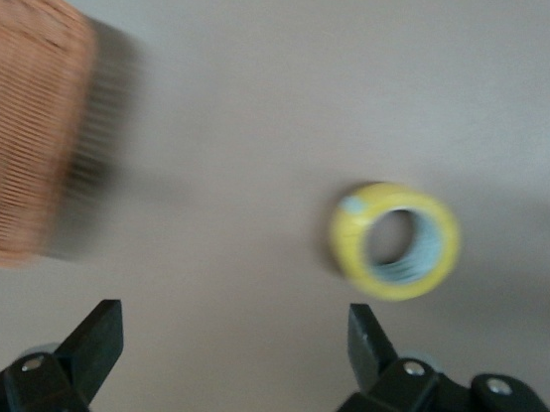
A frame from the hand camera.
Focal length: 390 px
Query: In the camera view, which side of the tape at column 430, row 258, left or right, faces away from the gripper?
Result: right
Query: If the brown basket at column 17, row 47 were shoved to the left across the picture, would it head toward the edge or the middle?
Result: the edge
